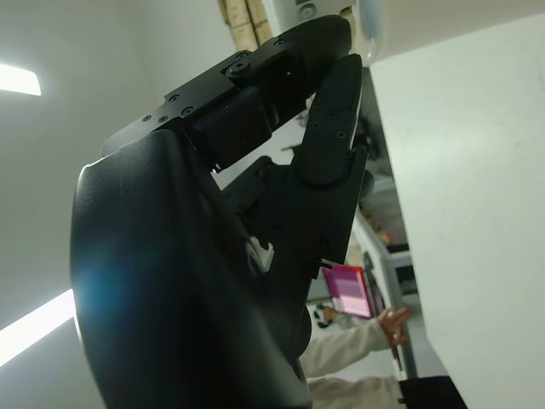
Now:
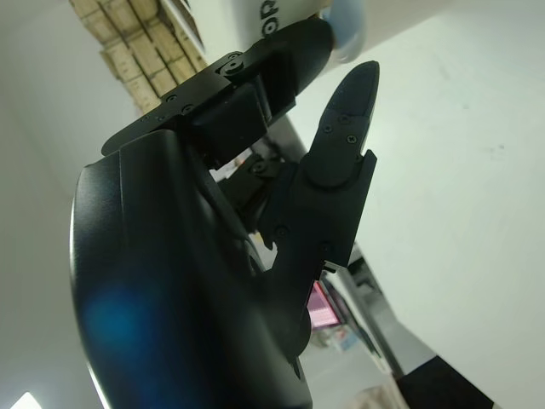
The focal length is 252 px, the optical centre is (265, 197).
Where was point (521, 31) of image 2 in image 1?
out of view
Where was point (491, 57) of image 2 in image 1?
out of view
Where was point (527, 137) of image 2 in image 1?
out of view
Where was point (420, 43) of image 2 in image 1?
[518, 30]
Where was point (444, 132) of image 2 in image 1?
[524, 144]
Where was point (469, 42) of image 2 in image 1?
out of view
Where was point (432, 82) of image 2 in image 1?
[523, 80]
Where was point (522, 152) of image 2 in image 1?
out of view
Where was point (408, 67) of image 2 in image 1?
[502, 57]
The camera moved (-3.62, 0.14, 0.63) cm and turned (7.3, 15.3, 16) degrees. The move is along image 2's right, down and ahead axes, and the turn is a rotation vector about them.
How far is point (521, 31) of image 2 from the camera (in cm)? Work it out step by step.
Match in image 1: out of view, so can't triangulate
Depth ≈ 12.4 cm
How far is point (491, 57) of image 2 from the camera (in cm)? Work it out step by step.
Match in image 1: out of view, so can't triangulate
Depth ≈ 14.6 cm
